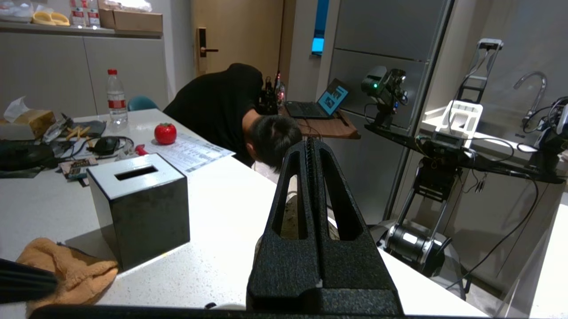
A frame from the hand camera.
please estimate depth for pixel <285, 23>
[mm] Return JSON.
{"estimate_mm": 3148}
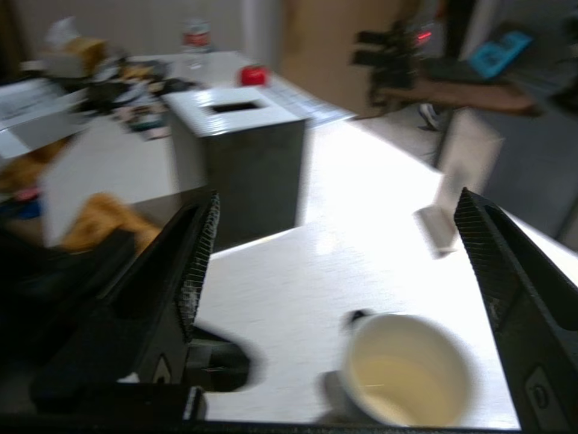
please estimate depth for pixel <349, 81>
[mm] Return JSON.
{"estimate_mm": 3027}
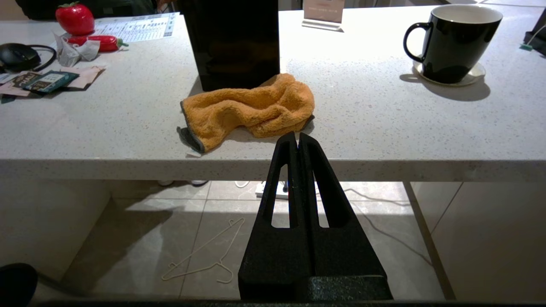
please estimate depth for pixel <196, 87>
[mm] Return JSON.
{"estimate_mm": 464}
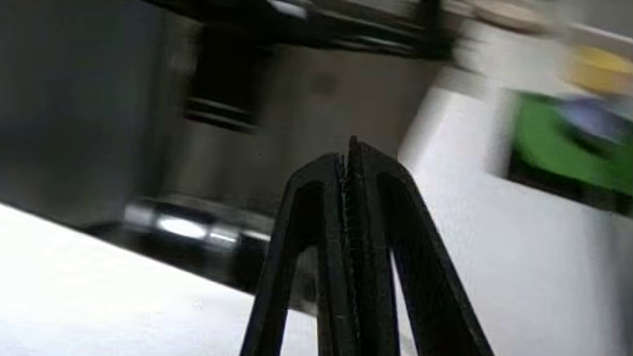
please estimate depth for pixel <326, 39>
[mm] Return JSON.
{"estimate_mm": 1390}
